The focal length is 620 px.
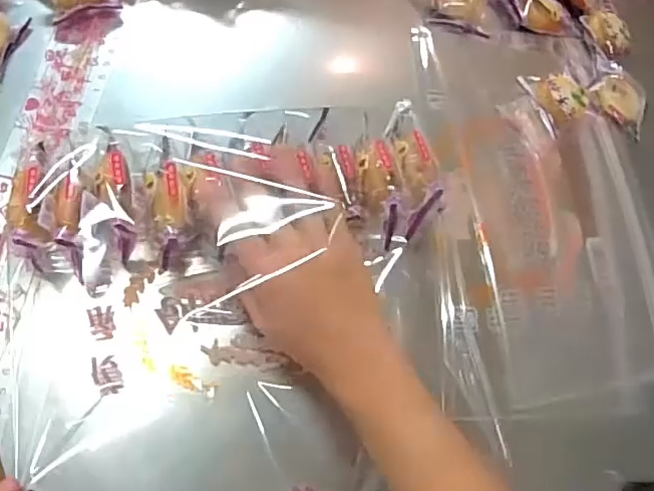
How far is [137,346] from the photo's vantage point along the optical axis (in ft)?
1.474

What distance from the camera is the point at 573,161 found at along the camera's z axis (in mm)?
617

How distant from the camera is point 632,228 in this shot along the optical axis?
60.8 cm

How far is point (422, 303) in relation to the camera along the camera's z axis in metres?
0.522

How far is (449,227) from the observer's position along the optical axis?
21.75 inches

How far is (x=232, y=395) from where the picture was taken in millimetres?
458
